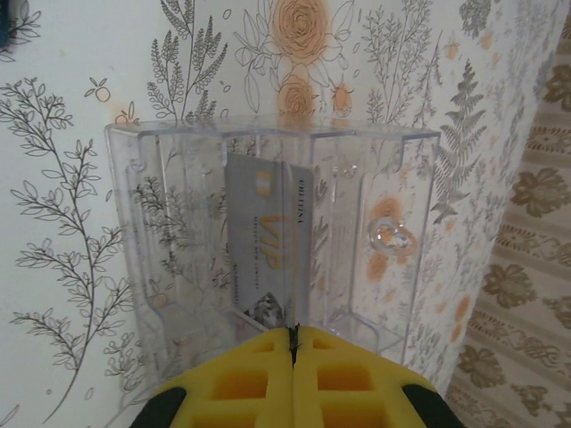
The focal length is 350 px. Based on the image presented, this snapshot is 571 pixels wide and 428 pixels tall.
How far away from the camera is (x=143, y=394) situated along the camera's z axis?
0.203 m

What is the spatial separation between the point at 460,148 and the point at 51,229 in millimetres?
346

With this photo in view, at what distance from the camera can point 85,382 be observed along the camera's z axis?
0.179 metres

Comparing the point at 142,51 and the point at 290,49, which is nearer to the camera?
the point at 142,51

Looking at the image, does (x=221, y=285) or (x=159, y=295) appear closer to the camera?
(x=159, y=295)

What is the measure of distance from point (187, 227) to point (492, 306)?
513mm

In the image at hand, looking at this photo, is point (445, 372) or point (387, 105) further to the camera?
point (445, 372)

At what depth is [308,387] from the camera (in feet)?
0.205

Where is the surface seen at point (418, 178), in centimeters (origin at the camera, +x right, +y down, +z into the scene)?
(11.9, -3.2, 31.5)

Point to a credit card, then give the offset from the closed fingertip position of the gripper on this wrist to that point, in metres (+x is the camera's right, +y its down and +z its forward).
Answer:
(267, 241), offset (-0.011, -0.023, 0.065)

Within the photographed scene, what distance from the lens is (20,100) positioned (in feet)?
0.430

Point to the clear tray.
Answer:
(144, 223)

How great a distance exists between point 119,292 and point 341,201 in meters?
0.157

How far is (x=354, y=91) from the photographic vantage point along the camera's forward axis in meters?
0.236

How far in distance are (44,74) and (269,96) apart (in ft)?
0.349

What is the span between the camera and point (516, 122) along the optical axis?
41.0 cm

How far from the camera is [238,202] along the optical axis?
0.164 metres

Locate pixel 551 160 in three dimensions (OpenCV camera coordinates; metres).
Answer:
(0.351, -0.071, 0.459)

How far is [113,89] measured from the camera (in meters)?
0.149
